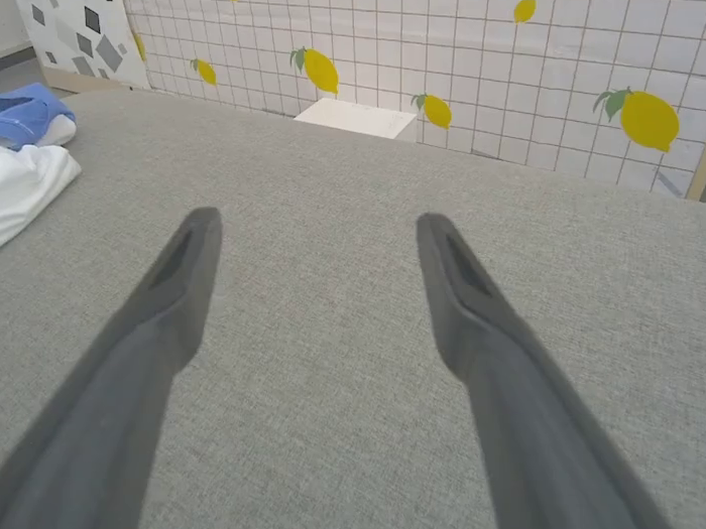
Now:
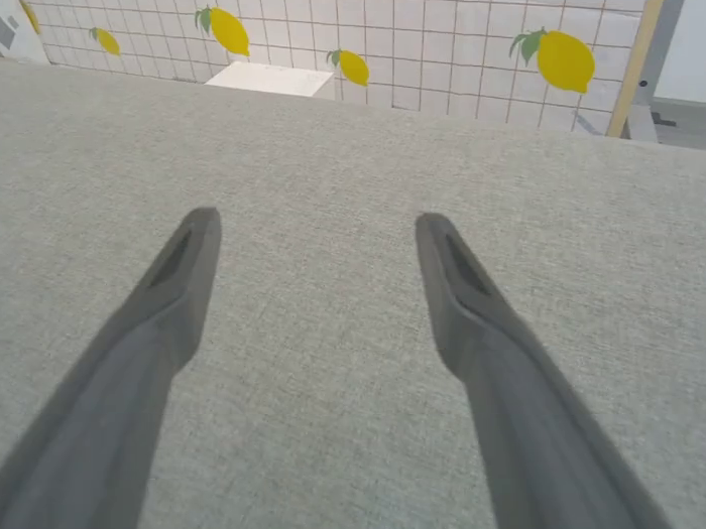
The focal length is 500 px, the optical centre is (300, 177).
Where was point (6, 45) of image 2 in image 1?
[113, 69]
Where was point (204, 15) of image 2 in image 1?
[299, 55]
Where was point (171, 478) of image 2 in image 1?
[366, 434]
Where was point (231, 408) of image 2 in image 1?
[404, 390]
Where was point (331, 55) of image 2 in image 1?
[416, 99]
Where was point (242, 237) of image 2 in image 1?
[390, 262]
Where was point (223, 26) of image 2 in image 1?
[316, 66]
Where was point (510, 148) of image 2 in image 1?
[613, 207]
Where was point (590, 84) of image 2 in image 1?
[673, 143]
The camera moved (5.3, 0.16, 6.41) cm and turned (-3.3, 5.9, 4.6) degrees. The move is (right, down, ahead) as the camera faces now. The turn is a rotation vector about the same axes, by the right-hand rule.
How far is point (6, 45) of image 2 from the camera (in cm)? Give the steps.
Same point in image 1: (113, 69)
Lens distortion: small
Corrected for the turn = (113, 69) rotated by (3.3, -5.9, -4.6) degrees = (39, 51)
Shift in x = 39 - 6 = 33 px
Pixels from centre = 39 - 300 = -261 px
Depth = (focal length × move right - pixels from centre × move ahead) / shift = (500 × 5.3 - (-261) × 6.41) / 33 = (2650 - (-1673.01)) / 33 = 4323.01 / 33 = 131.0 cm
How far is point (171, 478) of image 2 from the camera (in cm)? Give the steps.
Same point in image 1: (366, 434)
Lens distortion: small
Corrected for the turn = (366, 434) rotated by (3.3, -5.9, -4.6) degrees = (332, 392)
Shift in x = 332 - 171 = 161 px
Pixels from centre = 332 - 300 = 32 px
Depth = (focal length × move right - pixels from centre × move ahead) / shift = (500 × 5.3 - 32 × 6.41) / 161 = (2650 - 205.12) / 161 = 2444.88 / 161 = 15.2 cm
